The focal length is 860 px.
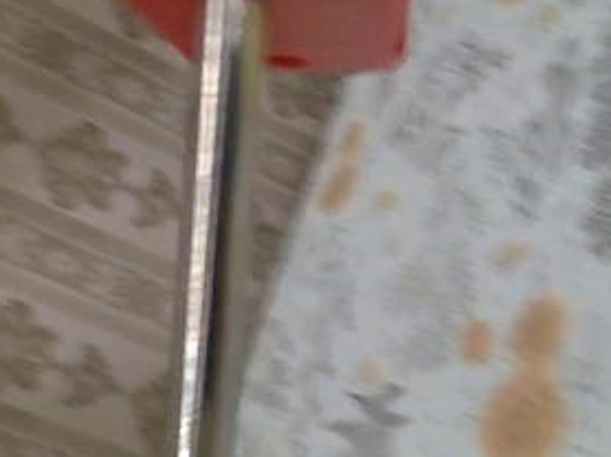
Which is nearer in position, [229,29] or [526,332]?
[229,29]

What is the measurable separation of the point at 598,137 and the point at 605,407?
13.3 centimetres

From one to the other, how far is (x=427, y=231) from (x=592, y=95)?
0.115 meters

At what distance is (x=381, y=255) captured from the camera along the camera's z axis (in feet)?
1.755

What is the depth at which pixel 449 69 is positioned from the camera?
561mm

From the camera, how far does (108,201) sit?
2.044 ft

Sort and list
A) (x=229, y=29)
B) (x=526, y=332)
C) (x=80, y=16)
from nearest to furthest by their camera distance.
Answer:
(x=229, y=29) → (x=526, y=332) → (x=80, y=16)

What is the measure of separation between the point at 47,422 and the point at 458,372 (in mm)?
307

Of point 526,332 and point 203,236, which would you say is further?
point 526,332

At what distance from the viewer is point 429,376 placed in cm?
45.0

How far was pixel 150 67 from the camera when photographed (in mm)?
646

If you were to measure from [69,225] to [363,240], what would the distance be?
21.2 centimetres

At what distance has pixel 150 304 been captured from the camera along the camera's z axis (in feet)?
2.078

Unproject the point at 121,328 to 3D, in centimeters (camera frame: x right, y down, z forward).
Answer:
(-13.6, 7.4, 62.1)

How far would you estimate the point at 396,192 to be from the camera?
55.2 cm

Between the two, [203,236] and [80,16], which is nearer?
[203,236]

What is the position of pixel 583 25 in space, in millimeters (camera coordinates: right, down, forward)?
(140, -104, 469)

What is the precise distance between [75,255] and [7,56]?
153 millimetres

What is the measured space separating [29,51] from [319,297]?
0.894ft

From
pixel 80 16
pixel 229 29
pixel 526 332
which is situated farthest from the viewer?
pixel 80 16

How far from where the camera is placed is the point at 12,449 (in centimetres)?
57.6

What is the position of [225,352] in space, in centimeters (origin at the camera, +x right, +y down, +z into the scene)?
(-0.6, 0.8, 5.8)

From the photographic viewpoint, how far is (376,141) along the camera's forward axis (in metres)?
0.601
